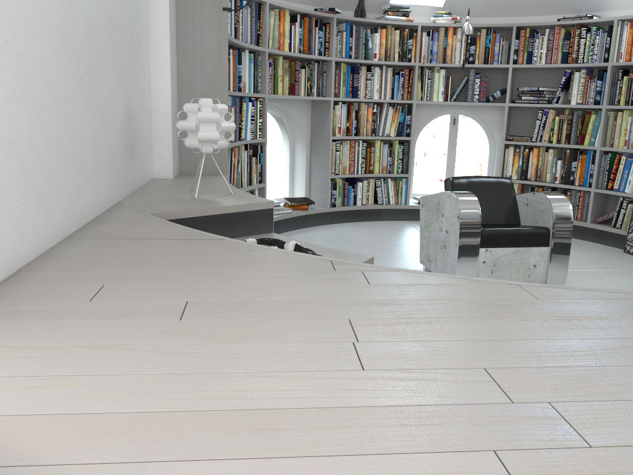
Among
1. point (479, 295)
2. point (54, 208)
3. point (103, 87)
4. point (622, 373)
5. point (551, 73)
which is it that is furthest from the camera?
point (551, 73)

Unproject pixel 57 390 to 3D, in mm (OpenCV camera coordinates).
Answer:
(-454, 297, 961)

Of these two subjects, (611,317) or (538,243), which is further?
(538,243)

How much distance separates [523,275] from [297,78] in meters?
2.75

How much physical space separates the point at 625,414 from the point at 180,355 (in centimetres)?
82

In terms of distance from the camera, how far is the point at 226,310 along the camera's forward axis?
4.46 ft

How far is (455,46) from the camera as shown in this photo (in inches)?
222

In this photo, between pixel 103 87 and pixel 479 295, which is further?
pixel 103 87

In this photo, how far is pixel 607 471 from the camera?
0.79 meters

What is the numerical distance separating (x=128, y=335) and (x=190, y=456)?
1.54 ft

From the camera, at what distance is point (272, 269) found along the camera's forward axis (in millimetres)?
1700

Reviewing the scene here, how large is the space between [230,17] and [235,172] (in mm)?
1176

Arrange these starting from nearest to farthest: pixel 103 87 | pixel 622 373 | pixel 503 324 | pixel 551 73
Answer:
pixel 622 373
pixel 503 324
pixel 103 87
pixel 551 73

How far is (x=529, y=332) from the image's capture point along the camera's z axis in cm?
128

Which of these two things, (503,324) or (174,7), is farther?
(174,7)

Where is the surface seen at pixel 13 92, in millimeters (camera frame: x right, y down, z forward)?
(-876, -372, 1586)

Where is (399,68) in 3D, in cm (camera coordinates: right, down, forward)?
(90, -165, 593)

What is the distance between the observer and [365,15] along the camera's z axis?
550cm

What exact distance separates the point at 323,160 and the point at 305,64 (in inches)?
37.8

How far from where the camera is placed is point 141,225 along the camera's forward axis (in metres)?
2.25

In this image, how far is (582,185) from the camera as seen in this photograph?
5.30 meters

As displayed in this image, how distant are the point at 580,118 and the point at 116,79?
4.38m

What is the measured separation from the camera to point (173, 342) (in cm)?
116
